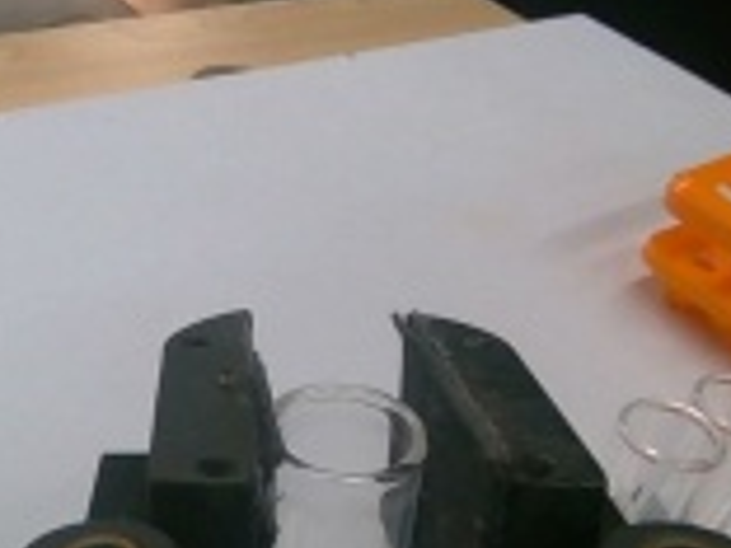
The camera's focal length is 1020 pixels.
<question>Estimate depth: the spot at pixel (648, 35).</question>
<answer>Roughly 1318 millimeters.</answer>
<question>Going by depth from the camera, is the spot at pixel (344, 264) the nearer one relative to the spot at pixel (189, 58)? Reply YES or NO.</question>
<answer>YES</answer>
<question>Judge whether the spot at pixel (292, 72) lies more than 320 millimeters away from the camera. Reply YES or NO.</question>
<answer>YES</answer>
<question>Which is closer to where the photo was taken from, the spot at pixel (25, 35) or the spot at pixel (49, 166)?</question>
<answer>The spot at pixel (49, 166) is closest.</answer>
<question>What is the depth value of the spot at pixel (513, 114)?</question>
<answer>The camera is 517 millimeters from the spot at pixel (513, 114).</answer>
